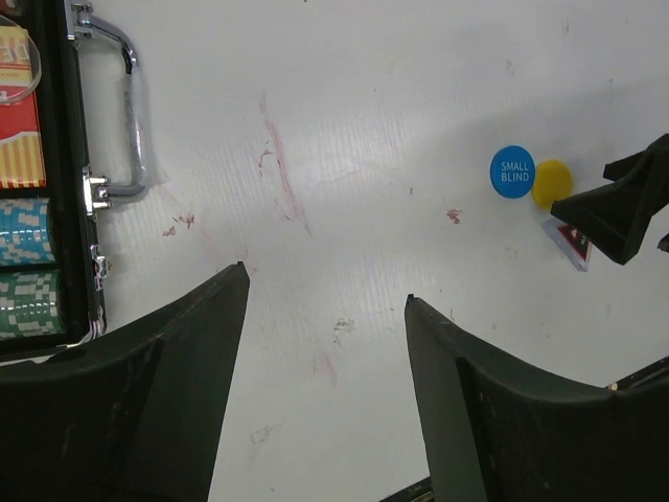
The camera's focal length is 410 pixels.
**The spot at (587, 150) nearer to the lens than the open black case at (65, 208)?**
No

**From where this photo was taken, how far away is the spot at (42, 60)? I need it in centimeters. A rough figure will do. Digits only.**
24

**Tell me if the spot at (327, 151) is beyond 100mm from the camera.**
Yes

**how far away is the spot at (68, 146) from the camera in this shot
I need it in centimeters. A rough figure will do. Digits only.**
24

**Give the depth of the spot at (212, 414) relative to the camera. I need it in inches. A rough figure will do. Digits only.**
4

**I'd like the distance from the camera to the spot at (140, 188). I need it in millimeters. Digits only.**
276

